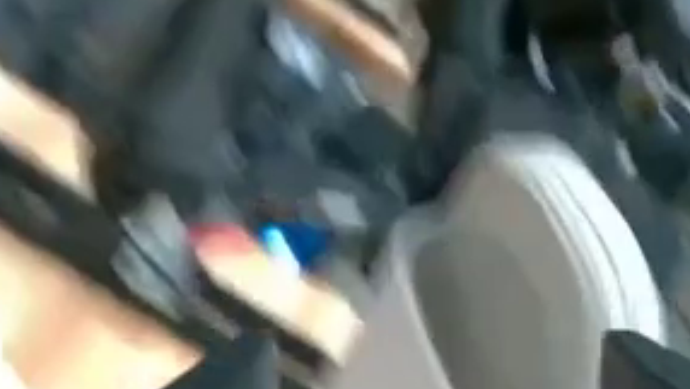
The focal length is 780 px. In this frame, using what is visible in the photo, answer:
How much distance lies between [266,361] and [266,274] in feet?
2.290

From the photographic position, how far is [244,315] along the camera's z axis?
0.709m

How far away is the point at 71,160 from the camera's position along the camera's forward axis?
2.453 ft

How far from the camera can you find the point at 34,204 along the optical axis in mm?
659

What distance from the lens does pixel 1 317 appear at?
57.9 cm

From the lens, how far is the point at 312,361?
0.720m

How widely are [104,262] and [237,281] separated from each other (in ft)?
0.454

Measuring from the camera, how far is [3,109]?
2.459 ft

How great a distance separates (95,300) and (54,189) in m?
0.111

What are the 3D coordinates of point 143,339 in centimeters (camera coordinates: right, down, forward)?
(-16.2, 11.7, 63.9)

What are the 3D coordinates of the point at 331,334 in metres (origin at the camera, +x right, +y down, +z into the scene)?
(-0.012, 0.139, 0.776)

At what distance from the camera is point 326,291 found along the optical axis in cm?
83.6

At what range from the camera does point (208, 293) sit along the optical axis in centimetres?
70.1

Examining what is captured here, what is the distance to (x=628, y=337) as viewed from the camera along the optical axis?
0.324 feet

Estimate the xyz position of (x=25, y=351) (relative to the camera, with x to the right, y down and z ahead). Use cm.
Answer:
(-22.7, 11.2, 56.7)
